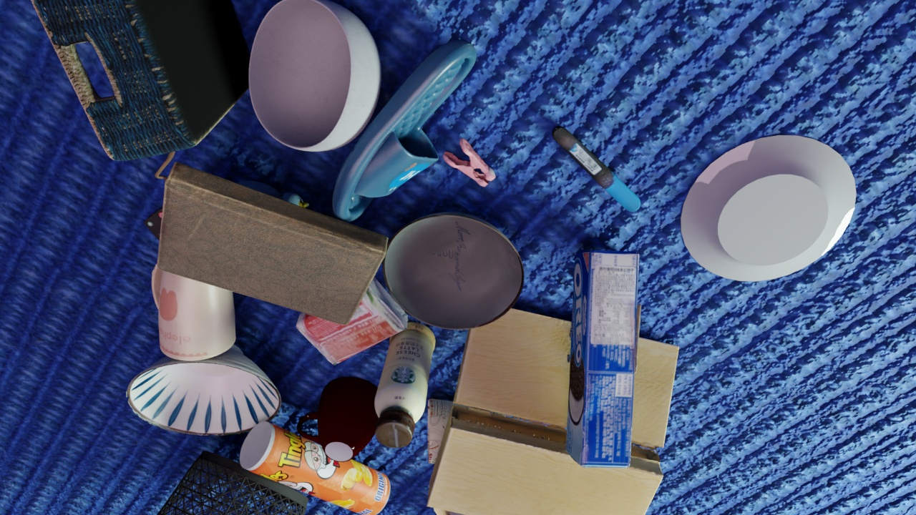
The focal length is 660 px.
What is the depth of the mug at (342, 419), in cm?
84.9
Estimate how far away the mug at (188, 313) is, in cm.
75.1
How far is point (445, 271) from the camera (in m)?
0.690
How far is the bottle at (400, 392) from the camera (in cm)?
74.8
